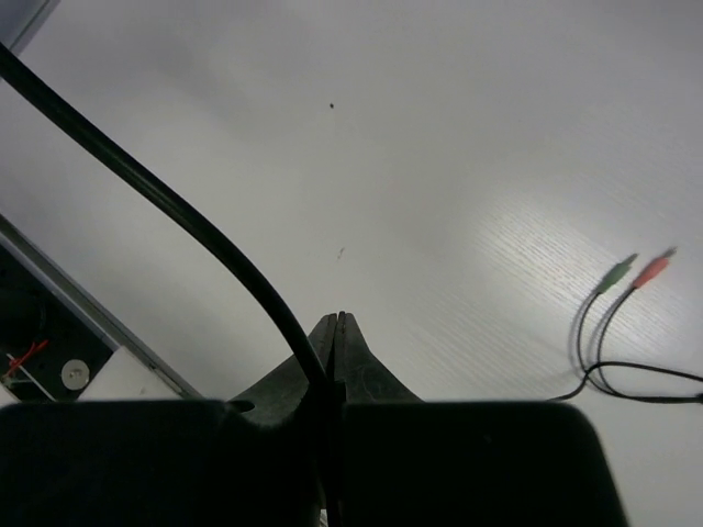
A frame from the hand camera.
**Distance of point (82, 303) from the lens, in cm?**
Point (82, 303) has a depth from the camera of 43 cm.

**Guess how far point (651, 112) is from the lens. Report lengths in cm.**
Measured from the camera, point (651, 112) is 37 cm away.

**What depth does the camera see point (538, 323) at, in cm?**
Point (538, 323) is at a depth of 37 cm.

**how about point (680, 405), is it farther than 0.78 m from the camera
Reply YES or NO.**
NO

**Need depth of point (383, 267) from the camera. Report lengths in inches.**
Point (383, 267) appears at a camera distance of 16 in.

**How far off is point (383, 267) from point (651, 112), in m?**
Point (651, 112) and point (383, 267) sit about 0.27 m from each other.

